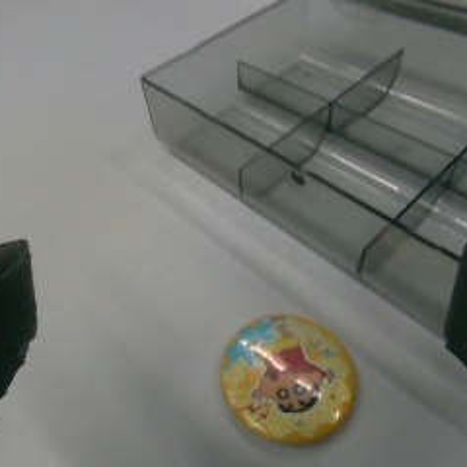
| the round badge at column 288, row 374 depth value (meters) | 0.140 |
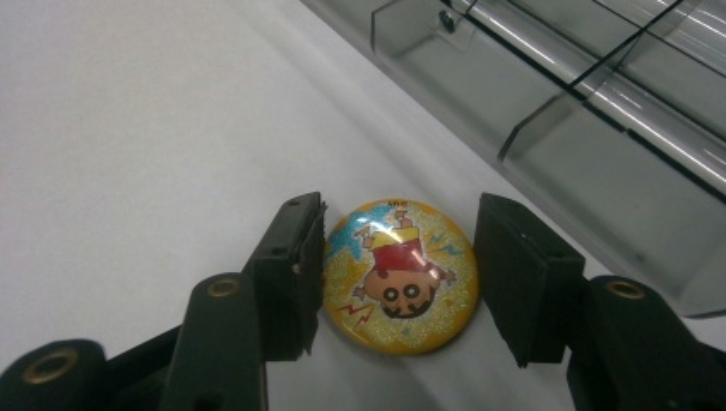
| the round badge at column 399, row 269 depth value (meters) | 0.086 |
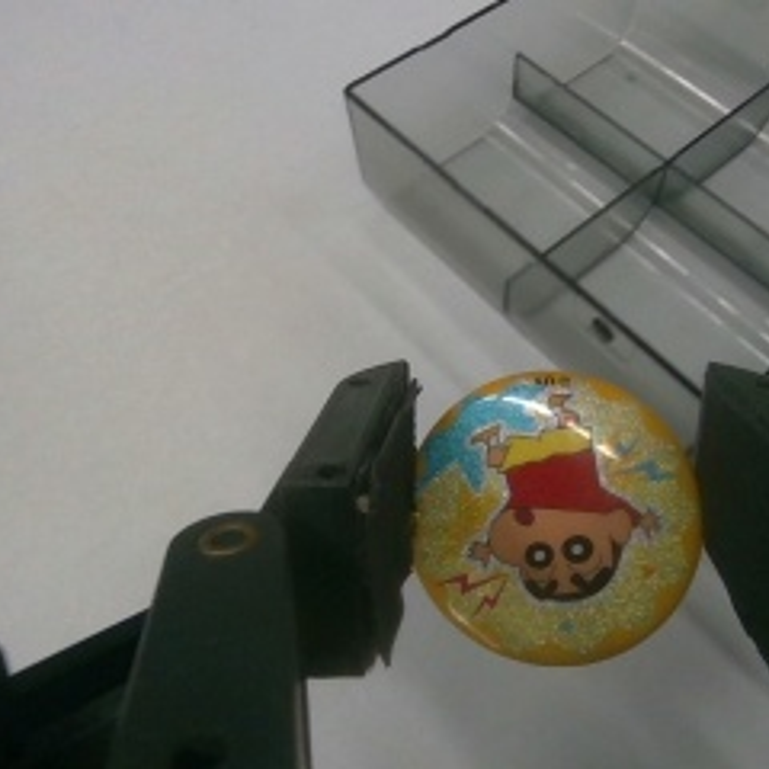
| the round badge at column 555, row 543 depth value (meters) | 0.084 |
